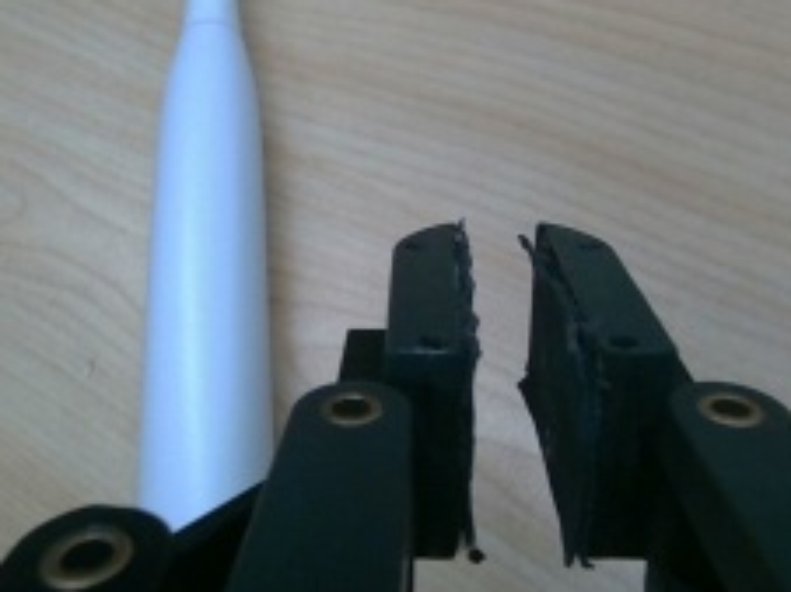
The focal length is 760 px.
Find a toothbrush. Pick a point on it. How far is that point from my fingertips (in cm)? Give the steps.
Where the fingertips would meet: at (492, 296), depth ≈ 11.2 cm
Toothbrush: at (208, 387), depth ≈ 15.2 cm
Forward = object depth - fingertip depth = 15.2 - 11.2 = 4.0 cm
Right of the fingertips ≈ -5.3 cm
Down from the fingertips ≈ 2.1 cm
Total distance = sqrt(forward^2 + right^2 + down^2) = sqrt(4.0^2 + (-5.3)^2 + 2.1^2) = 7.0 cm
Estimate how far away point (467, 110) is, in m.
0.194
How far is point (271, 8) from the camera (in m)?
0.216
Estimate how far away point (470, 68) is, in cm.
20.1
